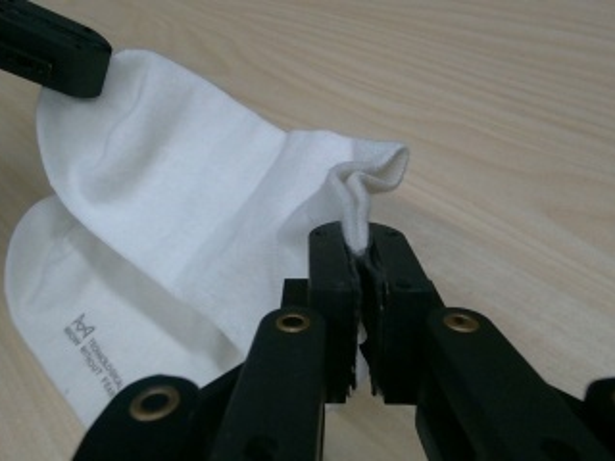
* **depth to the pale wooden table near (583, 116):** 7.9 inches
* **the spot at (508, 194) to the pale wooden table near (583, 116) straight line:** 2.5 inches
* **straight-line distance the spot at (418, 233) to the spot at (2, 421):** 7.5 inches
* **the spot at (508, 194) camera range:** 7.3 inches
* **distance from the spot at (514, 269) to the spot at (308, 306):** 4.8 inches
* **the spot at (97, 218) distance from the spot at (339, 73):** 6.2 inches
* **the spot at (97, 218) depth value:** 6.8 inches
* **the spot at (339, 73) range from camera:** 9.8 inches
